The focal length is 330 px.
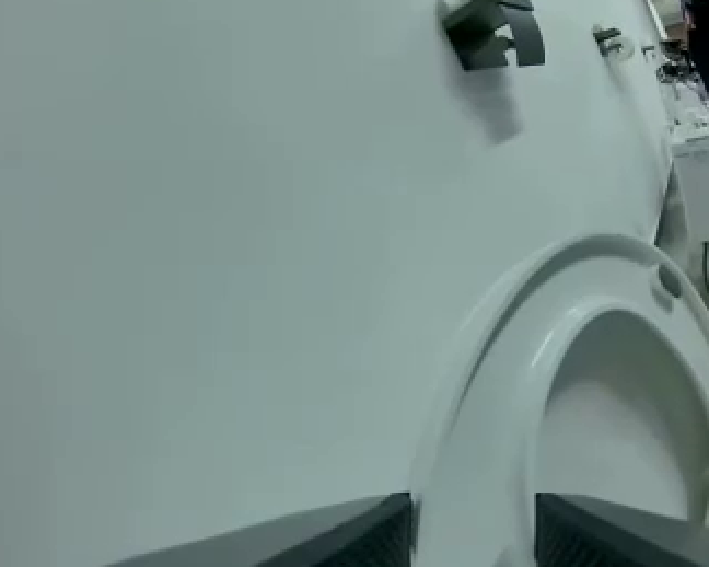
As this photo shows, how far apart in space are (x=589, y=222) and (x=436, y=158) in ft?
1.777

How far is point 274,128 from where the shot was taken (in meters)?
0.361

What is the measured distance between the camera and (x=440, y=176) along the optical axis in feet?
1.528

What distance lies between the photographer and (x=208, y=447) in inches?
11.53

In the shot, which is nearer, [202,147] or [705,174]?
[202,147]

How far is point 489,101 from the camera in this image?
0.542 m

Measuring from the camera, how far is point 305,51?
38.3cm

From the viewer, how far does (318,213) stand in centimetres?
37.6

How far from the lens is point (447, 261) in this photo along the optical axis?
45.5 centimetres

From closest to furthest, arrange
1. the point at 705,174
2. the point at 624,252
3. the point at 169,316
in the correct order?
the point at 624,252, the point at 169,316, the point at 705,174

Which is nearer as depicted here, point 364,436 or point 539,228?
point 364,436

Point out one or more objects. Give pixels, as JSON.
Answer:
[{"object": "toilet seat", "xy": [513, 434]}]

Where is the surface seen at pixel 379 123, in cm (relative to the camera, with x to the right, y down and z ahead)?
(2.3, -20.7, 42.4)

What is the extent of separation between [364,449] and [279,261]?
8.89 inches

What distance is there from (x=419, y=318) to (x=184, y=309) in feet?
0.860

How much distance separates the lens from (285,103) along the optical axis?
0.369 m

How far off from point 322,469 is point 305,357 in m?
0.122

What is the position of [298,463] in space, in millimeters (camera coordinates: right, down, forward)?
(-67, 180, 325)
